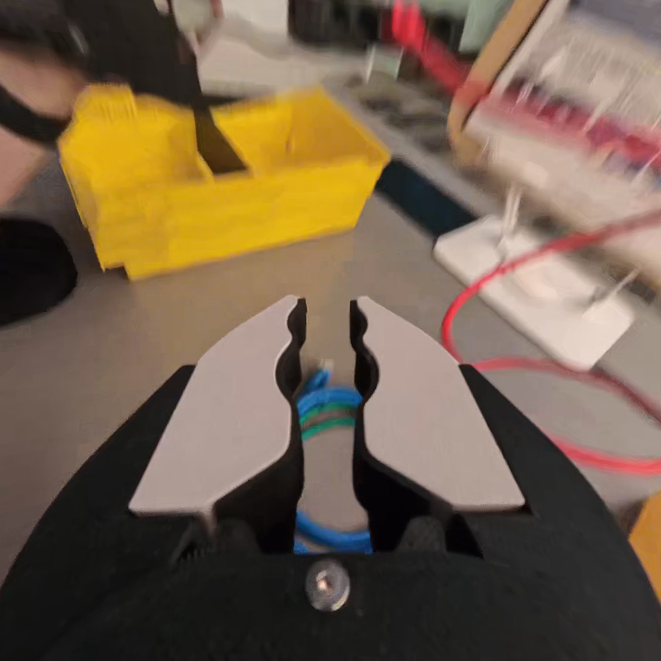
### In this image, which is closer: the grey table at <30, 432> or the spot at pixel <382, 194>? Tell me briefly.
It's the grey table at <30, 432>.

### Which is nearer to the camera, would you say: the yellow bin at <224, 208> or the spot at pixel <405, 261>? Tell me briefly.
Should be the yellow bin at <224, 208>.

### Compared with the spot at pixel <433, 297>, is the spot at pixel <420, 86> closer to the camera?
no

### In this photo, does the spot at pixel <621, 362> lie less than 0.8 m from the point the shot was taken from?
yes

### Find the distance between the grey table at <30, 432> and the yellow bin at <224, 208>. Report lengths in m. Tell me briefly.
Approximately 0.225 m.

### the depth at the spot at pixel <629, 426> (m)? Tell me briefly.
Close to 0.365 m.

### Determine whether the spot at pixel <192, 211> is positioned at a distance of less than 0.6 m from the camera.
yes

